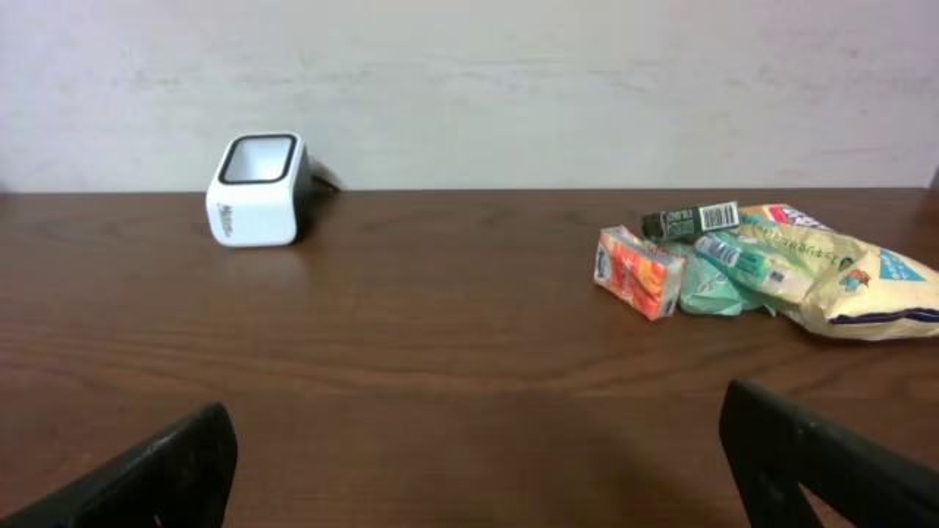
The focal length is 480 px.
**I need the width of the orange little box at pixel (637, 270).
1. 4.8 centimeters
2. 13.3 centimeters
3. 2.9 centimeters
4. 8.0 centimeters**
1

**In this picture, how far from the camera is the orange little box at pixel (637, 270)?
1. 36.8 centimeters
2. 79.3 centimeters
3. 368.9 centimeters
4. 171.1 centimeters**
1

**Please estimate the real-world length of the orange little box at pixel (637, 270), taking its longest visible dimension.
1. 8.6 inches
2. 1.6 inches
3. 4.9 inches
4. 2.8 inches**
4

